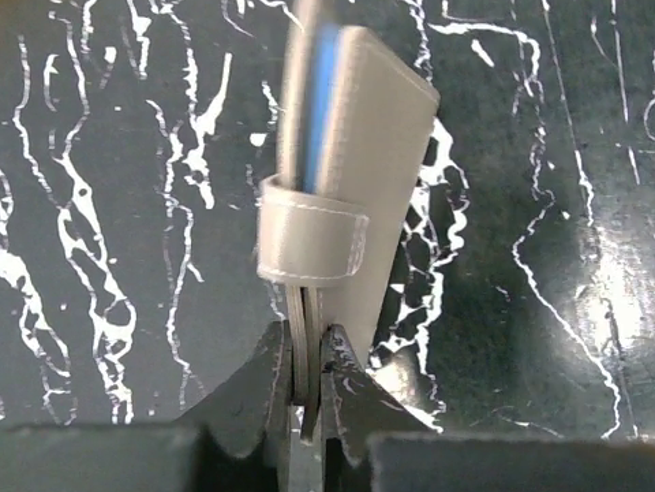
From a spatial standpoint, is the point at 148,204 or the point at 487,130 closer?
the point at 487,130

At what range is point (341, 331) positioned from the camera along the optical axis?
0.137 m

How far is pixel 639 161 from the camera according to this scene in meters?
0.170

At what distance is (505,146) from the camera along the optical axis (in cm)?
18.5

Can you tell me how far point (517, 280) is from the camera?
0.599 ft

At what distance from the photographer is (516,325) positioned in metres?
0.182

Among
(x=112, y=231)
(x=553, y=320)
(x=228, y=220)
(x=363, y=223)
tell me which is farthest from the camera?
(x=112, y=231)

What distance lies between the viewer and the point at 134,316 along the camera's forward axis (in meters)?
0.241

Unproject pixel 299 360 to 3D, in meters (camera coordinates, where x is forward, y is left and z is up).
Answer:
(0.128, 0.007, -0.028)

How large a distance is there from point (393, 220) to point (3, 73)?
0.764 ft

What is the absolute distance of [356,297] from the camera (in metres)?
0.153

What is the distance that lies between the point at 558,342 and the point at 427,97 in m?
0.091

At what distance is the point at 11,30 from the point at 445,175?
236 mm

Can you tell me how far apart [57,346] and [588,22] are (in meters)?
0.264

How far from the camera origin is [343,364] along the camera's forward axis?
4.34 inches

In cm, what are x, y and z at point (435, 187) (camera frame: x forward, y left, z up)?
(19.3, -3.9, 2.1)

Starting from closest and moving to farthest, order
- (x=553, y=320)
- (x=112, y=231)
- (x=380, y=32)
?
(x=553, y=320)
(x=380, y=32)
(x=112, y=231)

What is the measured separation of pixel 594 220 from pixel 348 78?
0.098 metres

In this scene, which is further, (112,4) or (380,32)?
(112,4)

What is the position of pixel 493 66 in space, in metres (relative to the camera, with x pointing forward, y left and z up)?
(0.187, -0.057, 0.062)

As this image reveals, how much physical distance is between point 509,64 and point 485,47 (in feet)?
0.035

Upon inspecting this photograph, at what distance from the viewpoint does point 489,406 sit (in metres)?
0.185

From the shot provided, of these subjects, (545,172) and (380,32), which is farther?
(380,32)
